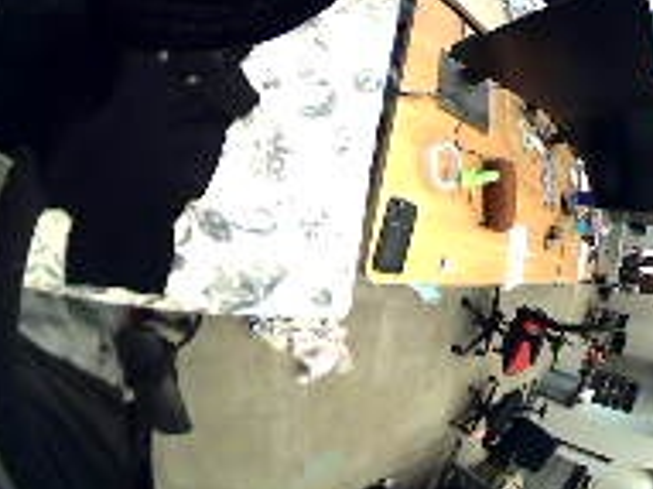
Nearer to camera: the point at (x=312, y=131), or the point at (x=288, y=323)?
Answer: the point at (x=312, y=131)
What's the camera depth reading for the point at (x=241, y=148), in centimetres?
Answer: ~34.7 centimeters
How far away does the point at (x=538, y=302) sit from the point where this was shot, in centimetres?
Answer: ~216.7 centimeters
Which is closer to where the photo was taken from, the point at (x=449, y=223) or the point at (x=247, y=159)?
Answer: the point at (x=247, y=159)
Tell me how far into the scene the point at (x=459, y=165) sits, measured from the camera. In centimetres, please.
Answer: ~55.8 centimeters
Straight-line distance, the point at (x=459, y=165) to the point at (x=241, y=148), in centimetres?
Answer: ~48.6 centimeters
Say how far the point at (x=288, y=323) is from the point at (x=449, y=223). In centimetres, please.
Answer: ~90.0 centimeters
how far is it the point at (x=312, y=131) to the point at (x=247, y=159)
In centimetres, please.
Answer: ~10.8 centimeters
